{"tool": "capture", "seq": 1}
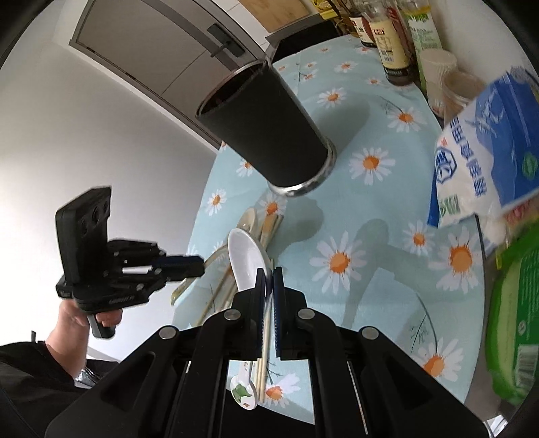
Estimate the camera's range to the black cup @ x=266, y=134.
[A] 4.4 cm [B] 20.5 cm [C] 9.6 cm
[B]
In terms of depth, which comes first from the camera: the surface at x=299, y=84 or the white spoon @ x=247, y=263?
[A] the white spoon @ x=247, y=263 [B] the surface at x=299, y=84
[A]
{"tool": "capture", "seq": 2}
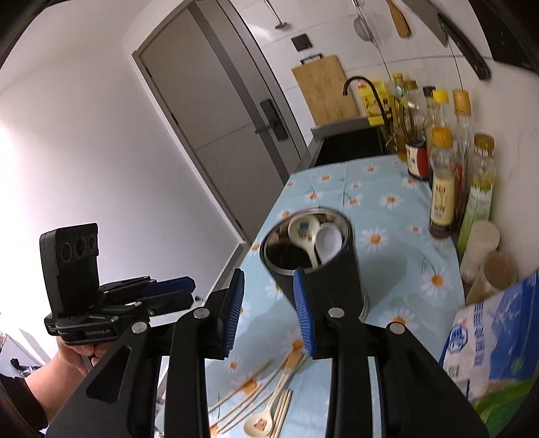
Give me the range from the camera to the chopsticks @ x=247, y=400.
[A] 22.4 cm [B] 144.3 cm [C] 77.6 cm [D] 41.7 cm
[A]
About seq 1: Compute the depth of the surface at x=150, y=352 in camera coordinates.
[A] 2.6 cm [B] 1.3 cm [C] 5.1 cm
[C]
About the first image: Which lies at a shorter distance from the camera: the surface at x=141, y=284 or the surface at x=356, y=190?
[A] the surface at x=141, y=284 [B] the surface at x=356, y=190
[A]
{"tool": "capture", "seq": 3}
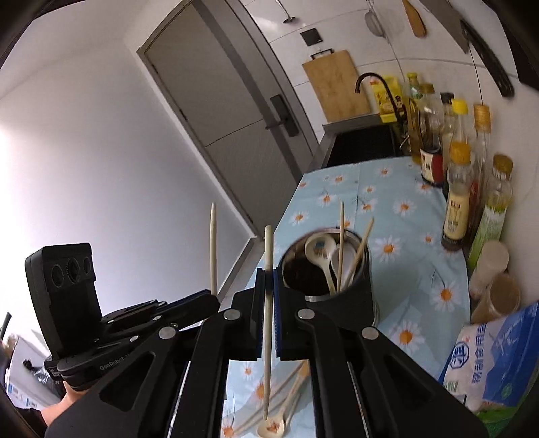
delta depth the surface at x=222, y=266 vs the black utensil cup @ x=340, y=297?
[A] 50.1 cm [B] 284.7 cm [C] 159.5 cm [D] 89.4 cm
[C]
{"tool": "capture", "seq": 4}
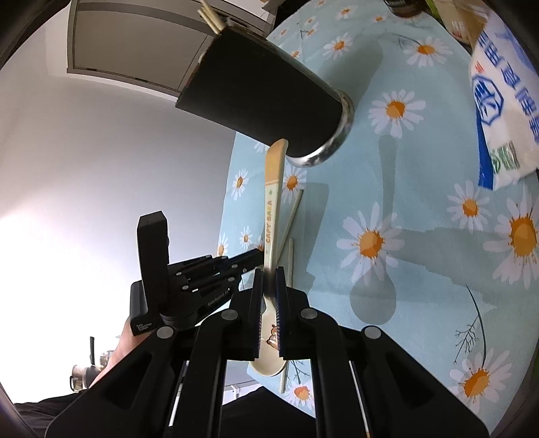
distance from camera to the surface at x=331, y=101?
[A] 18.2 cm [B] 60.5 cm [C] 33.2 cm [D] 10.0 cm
[A]
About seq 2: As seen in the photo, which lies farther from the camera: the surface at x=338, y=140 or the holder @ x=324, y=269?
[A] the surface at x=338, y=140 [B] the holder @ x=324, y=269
[A]
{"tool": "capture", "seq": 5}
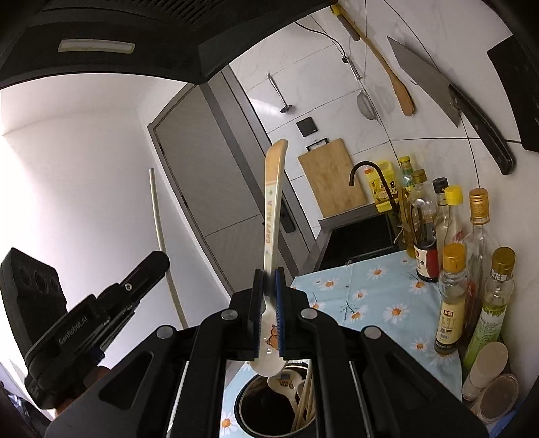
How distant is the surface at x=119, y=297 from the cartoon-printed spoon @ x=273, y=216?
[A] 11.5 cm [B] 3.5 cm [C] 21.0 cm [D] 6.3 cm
[A]
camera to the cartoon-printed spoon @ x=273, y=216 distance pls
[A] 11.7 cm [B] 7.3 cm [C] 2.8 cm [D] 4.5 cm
[A]
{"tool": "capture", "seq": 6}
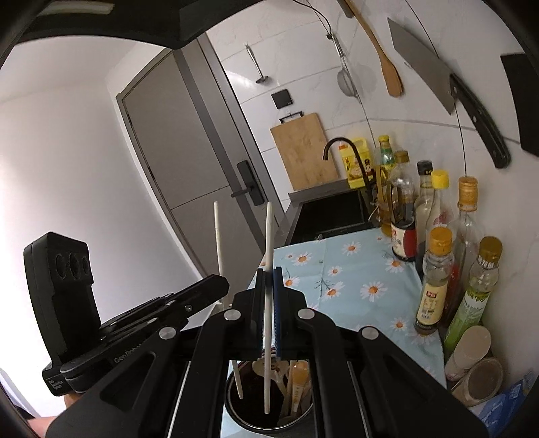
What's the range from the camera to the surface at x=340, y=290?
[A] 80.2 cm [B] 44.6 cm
[B]
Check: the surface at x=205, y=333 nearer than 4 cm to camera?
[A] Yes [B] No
[B]
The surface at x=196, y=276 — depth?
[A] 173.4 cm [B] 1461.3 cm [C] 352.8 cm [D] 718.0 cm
[A]
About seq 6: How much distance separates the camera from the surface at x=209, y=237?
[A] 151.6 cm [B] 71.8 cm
[A]
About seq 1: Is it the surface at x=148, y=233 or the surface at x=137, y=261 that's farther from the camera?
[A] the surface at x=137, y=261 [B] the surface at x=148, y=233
[B]
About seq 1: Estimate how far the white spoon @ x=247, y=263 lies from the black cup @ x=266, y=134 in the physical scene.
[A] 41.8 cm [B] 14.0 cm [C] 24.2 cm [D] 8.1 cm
[B]
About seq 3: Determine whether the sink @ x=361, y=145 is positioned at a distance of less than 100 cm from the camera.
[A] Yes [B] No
[A]
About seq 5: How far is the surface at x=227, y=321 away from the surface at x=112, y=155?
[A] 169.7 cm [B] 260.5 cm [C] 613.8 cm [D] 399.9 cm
[A]
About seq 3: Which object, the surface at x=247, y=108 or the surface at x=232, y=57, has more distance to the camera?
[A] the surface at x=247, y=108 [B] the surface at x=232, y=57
[A]
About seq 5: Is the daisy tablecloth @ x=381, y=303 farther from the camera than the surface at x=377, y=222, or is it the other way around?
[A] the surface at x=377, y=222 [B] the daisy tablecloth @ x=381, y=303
[A]
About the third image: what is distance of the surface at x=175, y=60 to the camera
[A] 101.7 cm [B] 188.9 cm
[A]
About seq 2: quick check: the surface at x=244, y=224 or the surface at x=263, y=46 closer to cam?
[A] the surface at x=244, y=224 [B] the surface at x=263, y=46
[B]
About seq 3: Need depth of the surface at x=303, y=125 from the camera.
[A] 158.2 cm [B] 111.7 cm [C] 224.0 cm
[B]
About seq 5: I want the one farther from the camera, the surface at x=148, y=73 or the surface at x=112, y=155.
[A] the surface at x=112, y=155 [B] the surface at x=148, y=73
[A]
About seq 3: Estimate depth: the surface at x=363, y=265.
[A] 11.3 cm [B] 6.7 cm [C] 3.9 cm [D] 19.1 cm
[D]
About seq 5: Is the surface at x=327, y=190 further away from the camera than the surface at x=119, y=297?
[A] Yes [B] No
[A]
